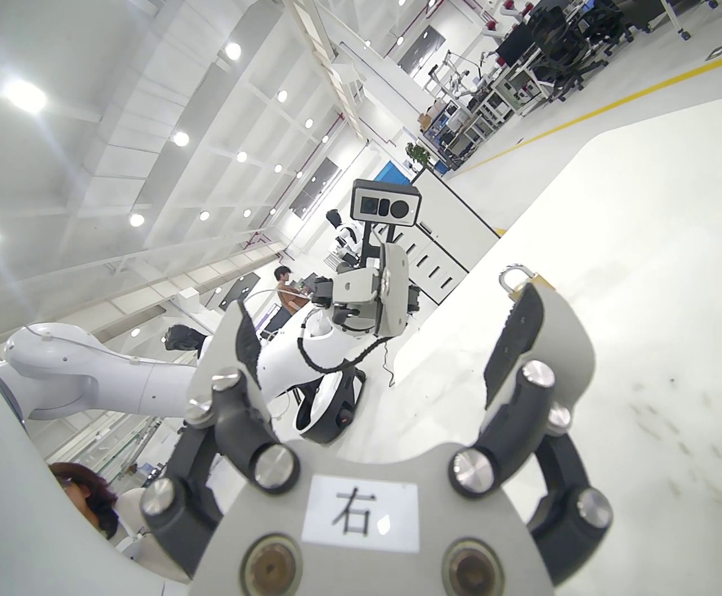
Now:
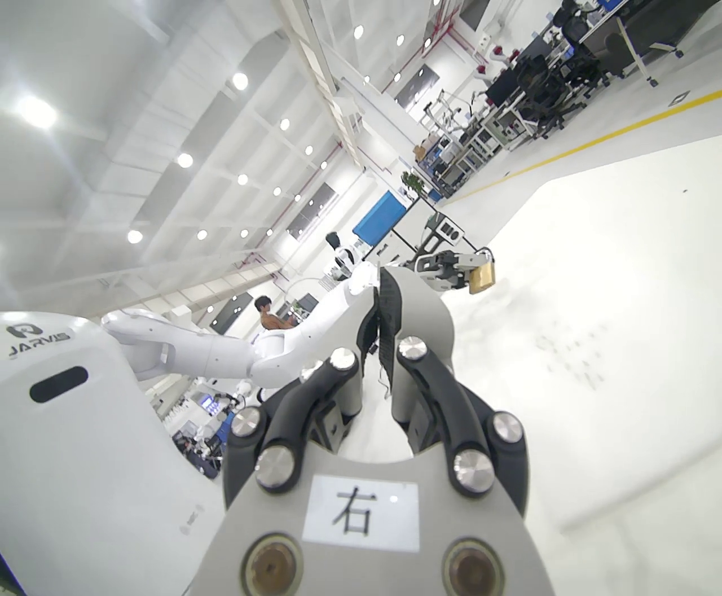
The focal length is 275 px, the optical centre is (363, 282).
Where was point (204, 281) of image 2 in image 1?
[210, 263]
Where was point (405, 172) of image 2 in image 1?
[409, 144]
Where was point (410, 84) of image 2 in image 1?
[414, 48]
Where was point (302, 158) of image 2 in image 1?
[302, 132]
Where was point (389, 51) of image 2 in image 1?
[390, 12]
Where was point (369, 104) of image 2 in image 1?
[371, 70]
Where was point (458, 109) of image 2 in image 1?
[466, 72]
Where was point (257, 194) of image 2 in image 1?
[258, 172]
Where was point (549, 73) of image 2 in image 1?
[566, 27]
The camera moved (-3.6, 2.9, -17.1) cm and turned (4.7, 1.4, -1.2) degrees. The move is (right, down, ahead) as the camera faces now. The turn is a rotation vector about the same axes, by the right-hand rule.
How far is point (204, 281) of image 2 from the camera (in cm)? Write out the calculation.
Same point in image 1: (210, 263)
Lens distortion: small
Without the rotation = (210, 263) rotated by (-4.7, -1.4, 1.2) degrees = (202, 282)
Disparity in x = 202 - 204 = -2 px, too small to triangulate
Depth by eye ≈ 554.9 cm
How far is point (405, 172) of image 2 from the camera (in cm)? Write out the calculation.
Same point in image 1: (409, 144)
Lens distortion: small
Without the rotation = (409, 144) rotated by (-4.7, -1.4, 1.2) degrees = (403, 173)
Disparity in x = 403 - 405 = -2 px, too small to triangulate
Depth by eye ≈ 559.6 cm
